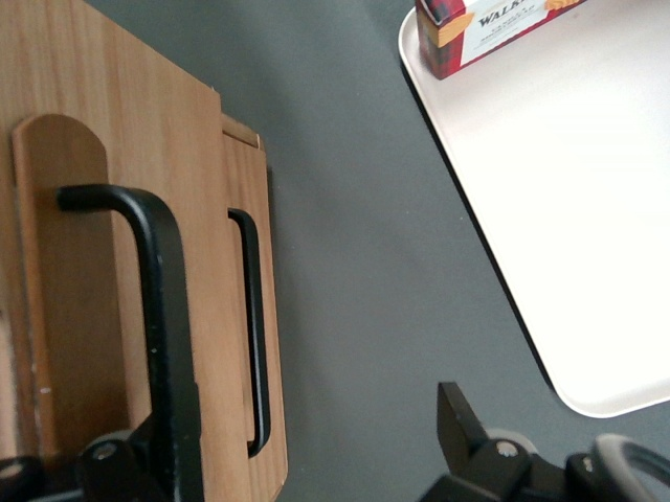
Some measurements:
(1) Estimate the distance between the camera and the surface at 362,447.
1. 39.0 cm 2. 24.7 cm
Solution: 1
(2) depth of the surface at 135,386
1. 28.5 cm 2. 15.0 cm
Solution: 2
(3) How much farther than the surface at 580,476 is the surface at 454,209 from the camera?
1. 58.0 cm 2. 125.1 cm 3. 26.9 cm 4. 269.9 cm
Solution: 3
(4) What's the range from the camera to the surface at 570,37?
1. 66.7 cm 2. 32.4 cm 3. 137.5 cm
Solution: 2
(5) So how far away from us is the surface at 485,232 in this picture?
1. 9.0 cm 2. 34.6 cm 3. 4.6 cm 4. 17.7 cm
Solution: 2
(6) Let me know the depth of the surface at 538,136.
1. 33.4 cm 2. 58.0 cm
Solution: 1
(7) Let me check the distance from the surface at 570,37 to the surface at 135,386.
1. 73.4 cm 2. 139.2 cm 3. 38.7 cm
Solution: 3
